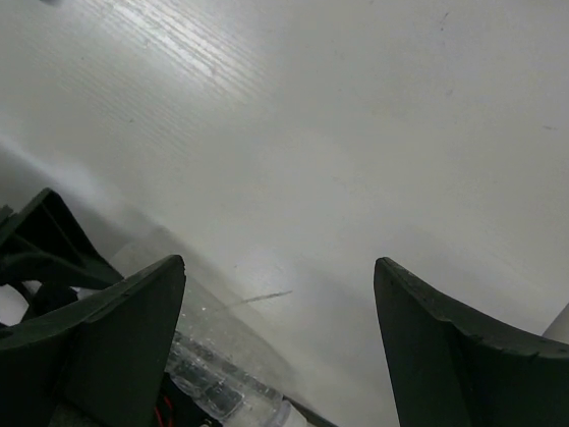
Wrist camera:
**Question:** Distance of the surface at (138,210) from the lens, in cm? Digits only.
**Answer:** 33.7

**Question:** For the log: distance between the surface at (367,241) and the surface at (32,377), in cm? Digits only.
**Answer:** 29.4

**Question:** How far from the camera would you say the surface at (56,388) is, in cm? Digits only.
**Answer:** 7.2

